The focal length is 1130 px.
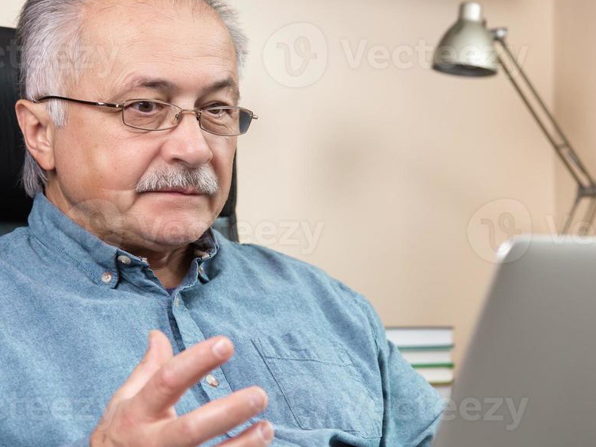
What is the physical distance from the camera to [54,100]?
1300 mm

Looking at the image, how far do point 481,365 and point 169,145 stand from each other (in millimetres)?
679

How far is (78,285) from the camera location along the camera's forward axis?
124 cm

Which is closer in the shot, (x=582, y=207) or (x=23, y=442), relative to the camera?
(x=23, y=442)

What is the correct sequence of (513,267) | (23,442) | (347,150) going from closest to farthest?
1. (513,267)
2. (23,442)
3. (347,150)

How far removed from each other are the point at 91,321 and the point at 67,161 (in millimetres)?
206

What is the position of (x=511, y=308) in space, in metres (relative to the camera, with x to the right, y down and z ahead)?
(0.13, 0.05, 0.66)

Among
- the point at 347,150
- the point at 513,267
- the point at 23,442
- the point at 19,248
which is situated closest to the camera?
the point at 513,267

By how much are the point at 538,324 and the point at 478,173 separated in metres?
1.72

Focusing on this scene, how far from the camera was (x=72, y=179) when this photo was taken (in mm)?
1291

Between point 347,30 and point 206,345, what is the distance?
155 cm

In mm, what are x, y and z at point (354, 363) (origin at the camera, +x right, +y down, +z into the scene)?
(67, 167, 1346)

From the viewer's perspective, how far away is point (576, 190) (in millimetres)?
2406

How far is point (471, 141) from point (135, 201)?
4.05 ft

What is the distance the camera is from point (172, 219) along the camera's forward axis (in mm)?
1266

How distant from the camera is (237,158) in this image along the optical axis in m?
2.09

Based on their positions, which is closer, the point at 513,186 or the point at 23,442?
the point at 23,442

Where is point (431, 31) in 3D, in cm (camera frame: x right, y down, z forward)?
(28, -40, 233)

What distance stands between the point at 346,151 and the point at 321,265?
229 mm

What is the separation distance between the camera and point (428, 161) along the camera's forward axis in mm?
2313

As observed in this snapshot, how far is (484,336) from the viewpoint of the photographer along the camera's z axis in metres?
0.66

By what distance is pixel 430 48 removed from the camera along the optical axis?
2.32 m

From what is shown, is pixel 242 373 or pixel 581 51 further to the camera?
pixel 581 51
